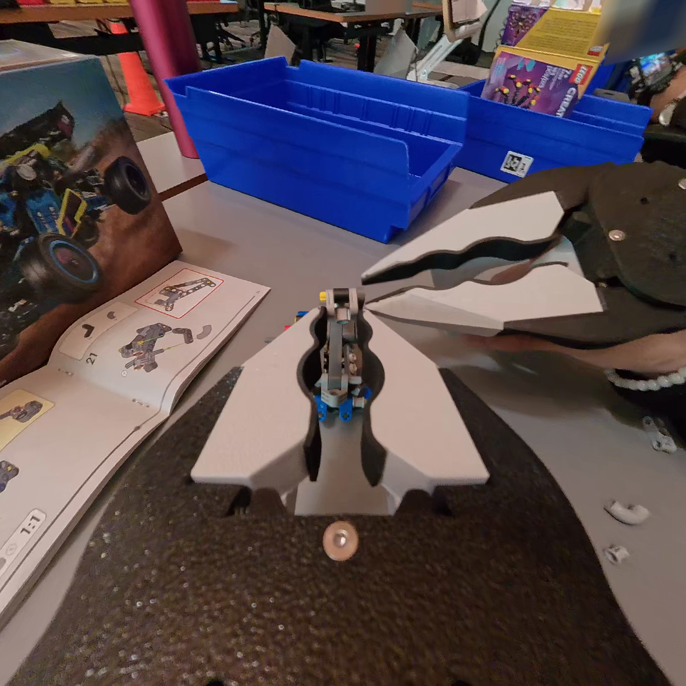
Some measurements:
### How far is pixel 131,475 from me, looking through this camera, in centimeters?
6.4 cm.

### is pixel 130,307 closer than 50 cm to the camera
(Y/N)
Y.

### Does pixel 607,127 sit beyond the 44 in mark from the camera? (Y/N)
N.

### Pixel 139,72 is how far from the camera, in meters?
2.280 m.

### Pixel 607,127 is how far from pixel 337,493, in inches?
29.8 in.

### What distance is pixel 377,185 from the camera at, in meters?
0.274 m.

